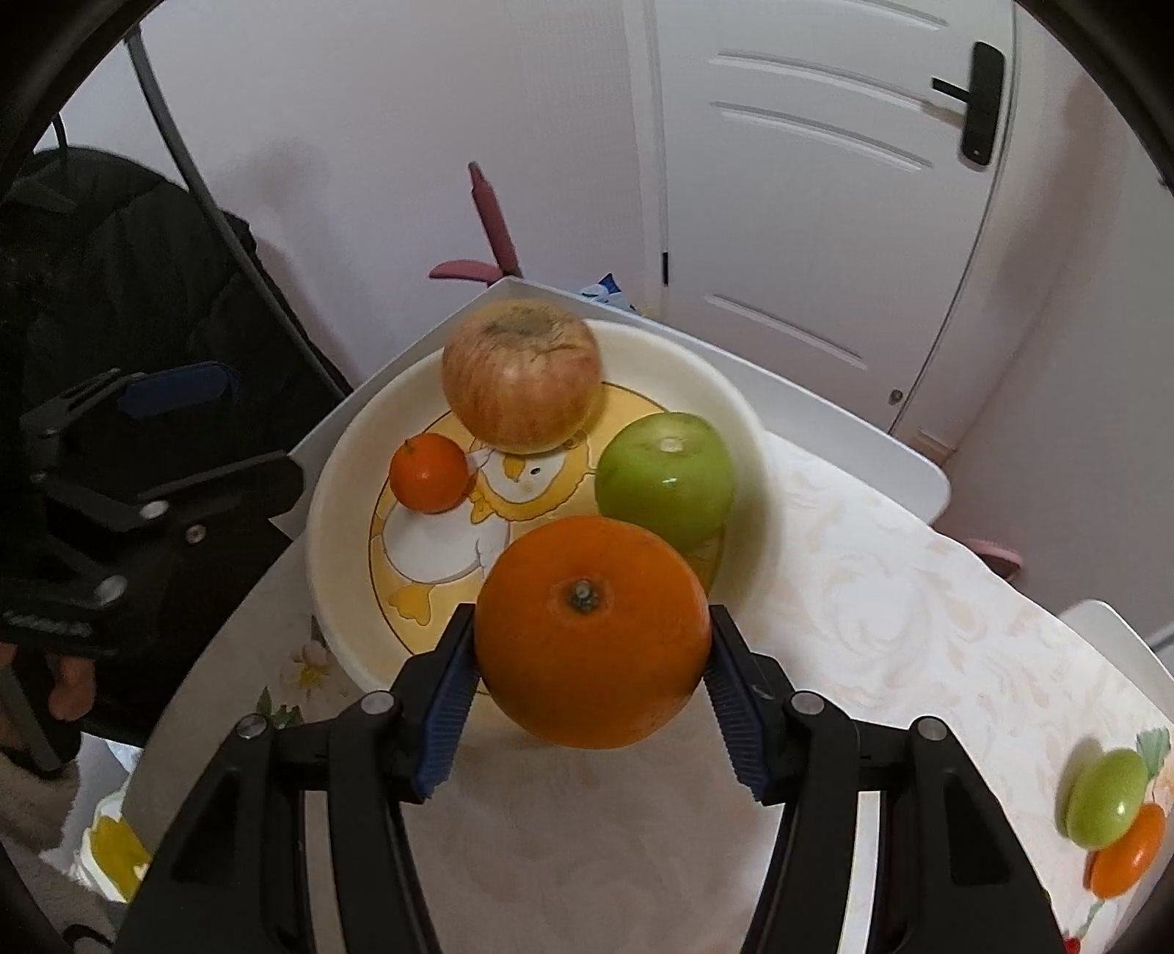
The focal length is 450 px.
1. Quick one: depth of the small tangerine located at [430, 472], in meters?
Approximately 0.179 m.
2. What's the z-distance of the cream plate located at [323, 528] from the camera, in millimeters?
Approximately 172 mm.
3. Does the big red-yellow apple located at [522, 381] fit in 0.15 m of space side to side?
Yes.
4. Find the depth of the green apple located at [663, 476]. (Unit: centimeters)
Approximately 14.7 cm.
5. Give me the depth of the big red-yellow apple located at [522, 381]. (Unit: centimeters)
Approximately 16.2 cm.
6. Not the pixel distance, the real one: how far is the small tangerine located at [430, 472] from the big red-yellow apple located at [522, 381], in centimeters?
Approximately 5.5 cm.
